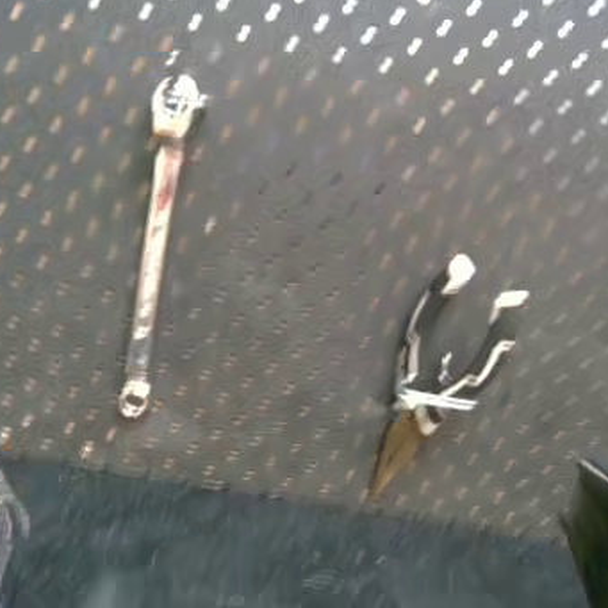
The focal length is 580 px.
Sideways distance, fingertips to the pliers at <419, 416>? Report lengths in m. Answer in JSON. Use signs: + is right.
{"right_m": 0.072}

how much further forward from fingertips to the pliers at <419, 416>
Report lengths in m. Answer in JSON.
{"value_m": 0.204}

